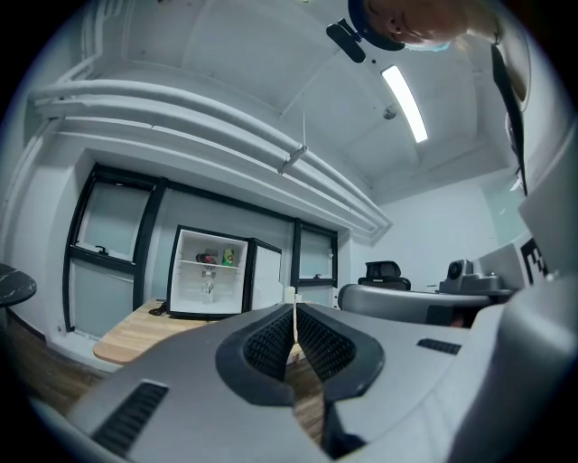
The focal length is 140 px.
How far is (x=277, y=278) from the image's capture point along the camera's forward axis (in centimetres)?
101.1

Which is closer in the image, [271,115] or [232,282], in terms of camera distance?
[232,282]

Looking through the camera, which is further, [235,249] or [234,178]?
[234,178]

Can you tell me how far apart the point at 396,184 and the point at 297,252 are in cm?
267.7

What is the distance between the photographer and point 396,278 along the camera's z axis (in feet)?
2.958

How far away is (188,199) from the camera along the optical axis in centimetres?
120.7

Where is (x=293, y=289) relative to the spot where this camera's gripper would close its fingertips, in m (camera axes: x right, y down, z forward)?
(0.016, 0.391, 0.895)

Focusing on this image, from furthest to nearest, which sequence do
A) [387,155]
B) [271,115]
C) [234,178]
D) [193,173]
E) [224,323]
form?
[387,155], [271,115], [234,178], [193,173], [224,323]

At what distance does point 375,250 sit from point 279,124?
287.5cm

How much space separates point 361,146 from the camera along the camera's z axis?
2071mm

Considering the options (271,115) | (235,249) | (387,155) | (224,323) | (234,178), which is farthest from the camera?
(387,155)

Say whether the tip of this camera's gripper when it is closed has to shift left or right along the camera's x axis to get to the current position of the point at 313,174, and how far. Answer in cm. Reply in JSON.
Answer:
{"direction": "right", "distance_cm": 24.5}

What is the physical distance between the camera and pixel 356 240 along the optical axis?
232.2cm

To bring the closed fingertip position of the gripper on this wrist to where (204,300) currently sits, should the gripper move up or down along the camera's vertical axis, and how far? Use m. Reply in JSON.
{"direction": "down", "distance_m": 0.348}

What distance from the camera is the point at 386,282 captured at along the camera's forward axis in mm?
969

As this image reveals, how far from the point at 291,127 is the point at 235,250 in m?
1.883

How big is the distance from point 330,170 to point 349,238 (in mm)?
1313

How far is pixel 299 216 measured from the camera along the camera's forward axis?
1869 millimetres

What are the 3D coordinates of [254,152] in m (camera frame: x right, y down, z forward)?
(-0.308, -0.689, 1.055)

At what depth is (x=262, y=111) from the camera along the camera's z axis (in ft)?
4.679

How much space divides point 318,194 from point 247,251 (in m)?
1.259

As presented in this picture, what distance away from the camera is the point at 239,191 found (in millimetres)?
1300

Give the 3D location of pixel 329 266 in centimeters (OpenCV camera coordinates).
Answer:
(67.1, 58.3, 224.6)

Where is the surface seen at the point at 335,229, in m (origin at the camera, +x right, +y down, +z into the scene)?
(0.791, -0.054, 2.298)

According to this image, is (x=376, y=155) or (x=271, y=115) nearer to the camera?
(x=271, y=115)

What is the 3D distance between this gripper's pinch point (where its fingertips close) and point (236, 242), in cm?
75.3

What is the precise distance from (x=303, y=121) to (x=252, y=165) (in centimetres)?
121.5
